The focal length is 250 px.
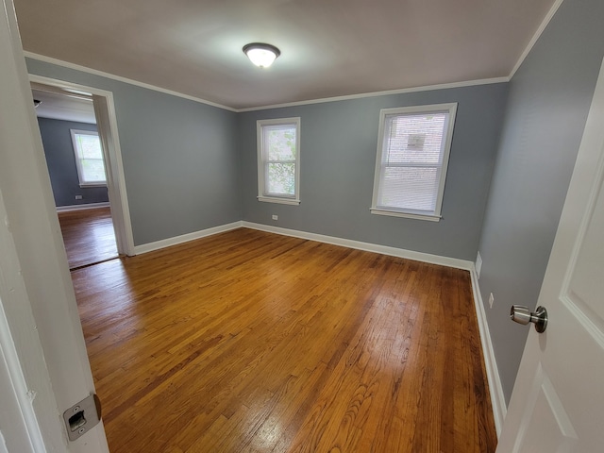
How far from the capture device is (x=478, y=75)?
2746mm

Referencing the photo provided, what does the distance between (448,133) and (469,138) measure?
9.4 inches

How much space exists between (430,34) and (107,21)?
2.49 metres

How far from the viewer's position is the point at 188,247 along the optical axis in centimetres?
399

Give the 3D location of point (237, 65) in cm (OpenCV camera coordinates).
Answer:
(-69, -171, 265)

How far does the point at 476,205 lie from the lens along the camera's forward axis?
315 centimetres

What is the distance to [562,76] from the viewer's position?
50.3 inches

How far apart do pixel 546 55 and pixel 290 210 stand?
12.0 ft

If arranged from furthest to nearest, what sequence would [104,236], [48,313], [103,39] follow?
[104,236], [103,39], [48,313]

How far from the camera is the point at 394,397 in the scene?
149 centimetres

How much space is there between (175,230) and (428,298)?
3798 mm

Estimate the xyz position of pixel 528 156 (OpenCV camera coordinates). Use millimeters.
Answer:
(1450, -451, 1600)

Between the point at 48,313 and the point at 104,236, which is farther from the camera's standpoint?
the point at 104,236

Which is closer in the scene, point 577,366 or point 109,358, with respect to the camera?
point 577,366

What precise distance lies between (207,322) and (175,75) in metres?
2.87

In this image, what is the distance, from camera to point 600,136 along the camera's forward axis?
0.56 meters

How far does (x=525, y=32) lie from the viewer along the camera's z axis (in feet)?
6.12

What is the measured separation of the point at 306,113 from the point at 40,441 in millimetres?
4359

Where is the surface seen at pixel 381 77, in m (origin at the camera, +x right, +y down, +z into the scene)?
(0.93, -1.74, 2.92)

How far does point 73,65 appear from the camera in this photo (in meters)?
2.76

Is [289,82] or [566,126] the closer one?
[566,126]

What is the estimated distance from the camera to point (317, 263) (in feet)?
11.4

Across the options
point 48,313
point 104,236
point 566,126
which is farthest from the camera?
point 104,236
